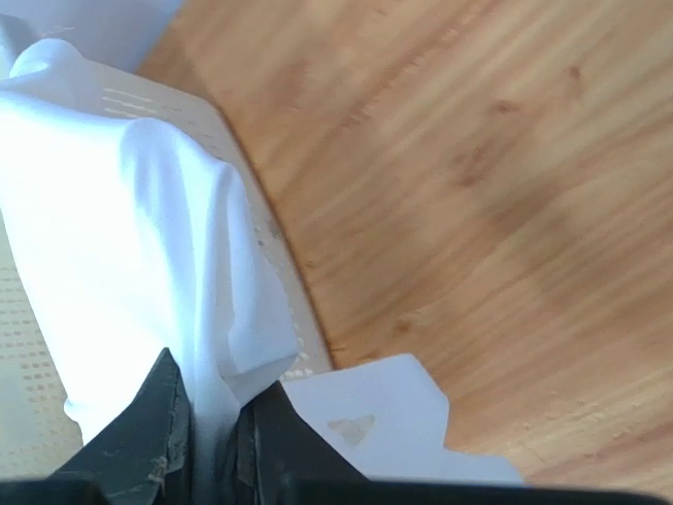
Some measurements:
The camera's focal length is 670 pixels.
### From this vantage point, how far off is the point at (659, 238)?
around 35.6 centimetres

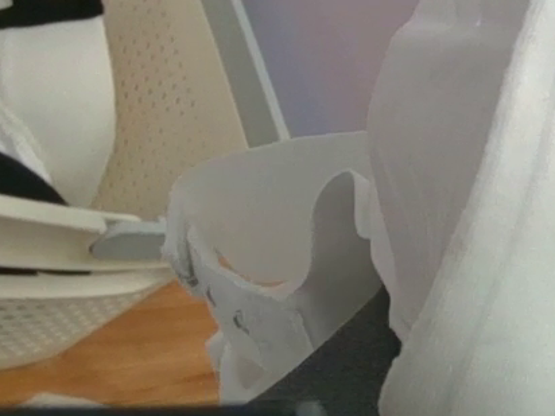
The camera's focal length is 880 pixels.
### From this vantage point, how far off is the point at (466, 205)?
around 7.0 centimetres

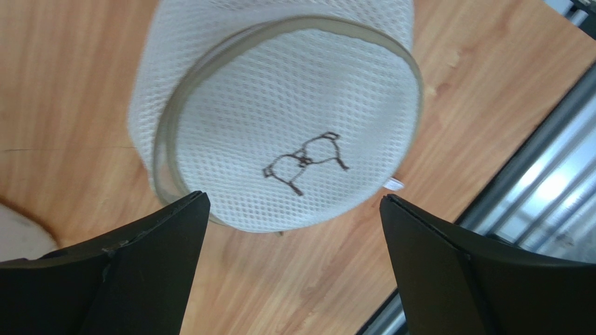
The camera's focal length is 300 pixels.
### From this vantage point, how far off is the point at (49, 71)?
around 21.1 centimetres

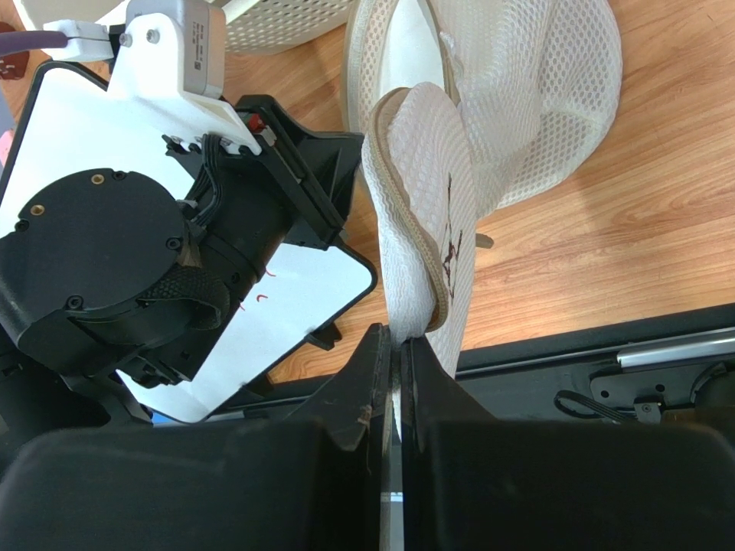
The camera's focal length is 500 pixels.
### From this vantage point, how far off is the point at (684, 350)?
around 33.4 centimetres

